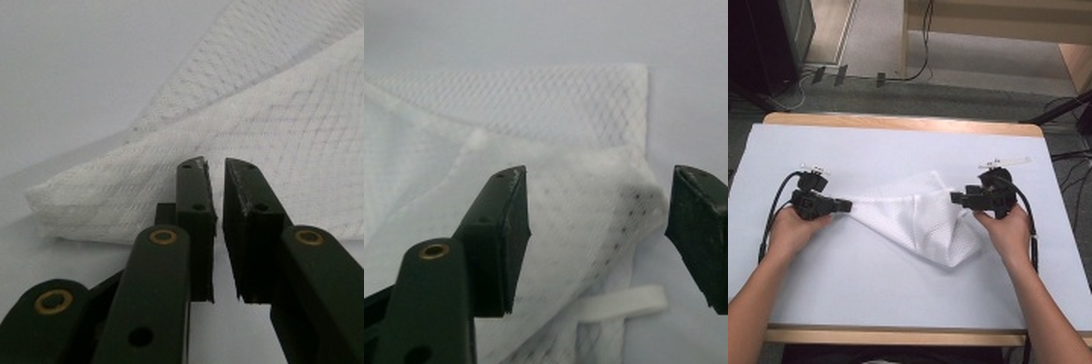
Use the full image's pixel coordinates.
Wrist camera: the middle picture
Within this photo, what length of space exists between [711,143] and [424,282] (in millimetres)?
155

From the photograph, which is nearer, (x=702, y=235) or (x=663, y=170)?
(x=702, y=235)

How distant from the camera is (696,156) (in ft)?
0.544

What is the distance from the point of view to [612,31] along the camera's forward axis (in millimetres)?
224

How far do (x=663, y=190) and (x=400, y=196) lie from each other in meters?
0.159

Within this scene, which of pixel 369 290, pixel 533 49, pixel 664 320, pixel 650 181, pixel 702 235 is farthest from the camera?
pixel 533 49

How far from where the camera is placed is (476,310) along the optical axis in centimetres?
7.9

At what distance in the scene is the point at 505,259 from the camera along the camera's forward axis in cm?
7.6

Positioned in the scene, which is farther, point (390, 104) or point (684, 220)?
point (390, 104)

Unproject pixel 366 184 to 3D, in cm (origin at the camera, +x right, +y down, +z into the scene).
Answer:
(-11.8, 0.2, 23.2)

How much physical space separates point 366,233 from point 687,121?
0.660 feet

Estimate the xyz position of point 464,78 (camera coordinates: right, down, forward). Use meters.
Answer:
(-0.059, -0.075, 0.250)

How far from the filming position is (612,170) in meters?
0.168

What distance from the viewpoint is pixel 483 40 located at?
265 millimetres

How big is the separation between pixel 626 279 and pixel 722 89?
11.8 cm

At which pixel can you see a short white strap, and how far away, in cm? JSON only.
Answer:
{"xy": [624, 303], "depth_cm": 14.7}

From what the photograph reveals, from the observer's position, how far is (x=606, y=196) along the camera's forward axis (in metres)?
0.166

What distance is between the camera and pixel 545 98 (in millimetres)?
217
